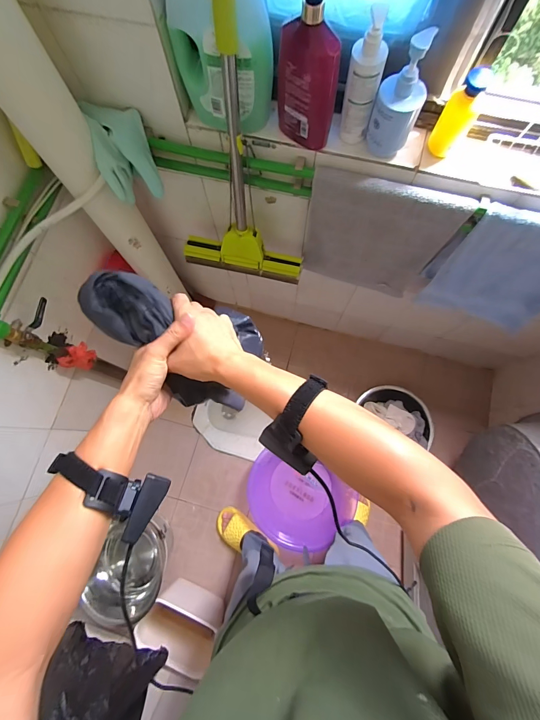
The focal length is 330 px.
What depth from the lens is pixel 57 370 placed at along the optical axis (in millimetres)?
916

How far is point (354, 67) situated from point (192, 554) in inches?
61.77

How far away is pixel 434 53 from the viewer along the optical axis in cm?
52.2

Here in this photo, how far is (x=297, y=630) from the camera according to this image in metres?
0.339

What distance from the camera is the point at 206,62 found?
0.522m

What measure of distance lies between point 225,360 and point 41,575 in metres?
0.247

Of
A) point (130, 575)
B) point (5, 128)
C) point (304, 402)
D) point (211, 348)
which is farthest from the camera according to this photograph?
point (130, 575)

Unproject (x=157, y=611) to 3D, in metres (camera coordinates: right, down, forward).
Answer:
(-0.375, 0.840, 1.085)

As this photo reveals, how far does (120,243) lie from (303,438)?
784mm

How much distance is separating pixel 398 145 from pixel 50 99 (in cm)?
61.0

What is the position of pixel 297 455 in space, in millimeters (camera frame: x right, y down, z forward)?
(32, 111, 380)

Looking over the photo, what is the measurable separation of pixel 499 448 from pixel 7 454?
55.58 inches

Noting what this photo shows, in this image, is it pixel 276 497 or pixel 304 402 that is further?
pixel 276 497

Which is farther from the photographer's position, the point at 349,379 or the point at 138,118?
the point at 349,379

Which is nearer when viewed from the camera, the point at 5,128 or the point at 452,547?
the point at 452,547

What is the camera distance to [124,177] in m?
0.665

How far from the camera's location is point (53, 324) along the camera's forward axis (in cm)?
85.9

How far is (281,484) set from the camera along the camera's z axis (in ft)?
4.494

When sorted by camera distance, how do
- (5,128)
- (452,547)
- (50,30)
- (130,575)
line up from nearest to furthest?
(452,547), (50,30), (5,128), (130,575)

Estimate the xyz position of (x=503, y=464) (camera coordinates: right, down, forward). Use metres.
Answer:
(0.722, 0.322, 1.003)

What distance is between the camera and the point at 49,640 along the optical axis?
272mm

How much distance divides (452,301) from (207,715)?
1.034 meters

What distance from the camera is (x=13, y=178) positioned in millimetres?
661
